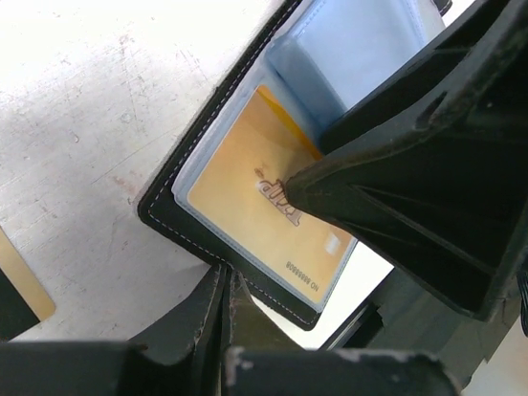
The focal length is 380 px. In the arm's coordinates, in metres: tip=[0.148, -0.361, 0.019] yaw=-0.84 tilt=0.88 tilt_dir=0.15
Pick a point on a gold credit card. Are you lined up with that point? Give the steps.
Gold credit card: at (236, 191)
Spot straight below the gripper: (220, 274)
Offset right in the picture: about 0.003 m
Offset up in the picture: about 0.033 m
Picture right, in the arm's axes = (cos(yaw), sin(yaw)) = (cos(-0.84), sin(-0.84)) = (0.667, -0.745)
Picture up, in the arm's axes = (-sin(yaw), cos(yaw)) = (0.745, 0.667)
Move = offset right * picture right + offset up * picture up = 0.003 * (0.667, -0.745) + 0.033 * (0.745, 0.667) = (0.027, 0.020) m
New position = tip + move = (0.148, -0.361) + (0.027, 0.020) = (0.175, -0.341) m
Length of the move = sqrt(0.027^2 + 0.020^2) = 0.034 m
Lined up (within 0.02 m)? 0.034 >= 0.02, so no
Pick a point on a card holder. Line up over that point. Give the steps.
Card holder: at (264, 57)
Spot straight below the gripper: (220, 274)
Offset right in the picture: about 0.017 m
Offset up in the picture: about 0.083 m
Picture right, in the arm's axes = (cos(yaw), sin(yaw)) = (cos(-0.84), sin(-0.84)) = (0.667, -0.745)
Picture up, in the arm's axes = (-sin(yaw), cos(yaw)) = (0.745, 0.667)
Move = offset right * picture right + offset up * picture up = 0.017 * (0.667, -0.745) + 0.083 * (0.745, 0.667) = (0.073, 0.043) m
New position = tip + move = (0.148, -0.361) + (0.073, 0.043) = (0.221, -0.318) m
Length of the move = sqrt(0.073^2 + 0.043^2) = 0.085 m
Lined up already (within 0.02 m)? 0.085 >= 0.02, so no
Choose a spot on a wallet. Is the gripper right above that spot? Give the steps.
Wallet: at (321, 53)
Spot straight below the gripper: (220, 274)
Offset right in the picture: about 0.033 m
Offset up in the picture: about 0.085 m
Picture right, in the arm's axes = (cos(yaw), sin(yaw)) = (cos(-0.84), sin(-0.84)) = (0.667, -0.745)
Picture up, in the arm's axes = (-sin(yaw), cos(yaw)) = (0.745, 0.667)
Move = offset right * picture right + offset up * picture up = 0.033 * (0.667, -0.745) + 0.085 * (0.745, 0.667) = (0.085, 0.032) m
New position = tip + move = (0.148, -0.361) + (0.085, 0.032) = (0.233, -0.329) m
Length of the move = sqrt(0.085^2 + 0.032^2) = 0.091 m
Lined up (within 0.02 m)? 0.091 >= 0.02, so no
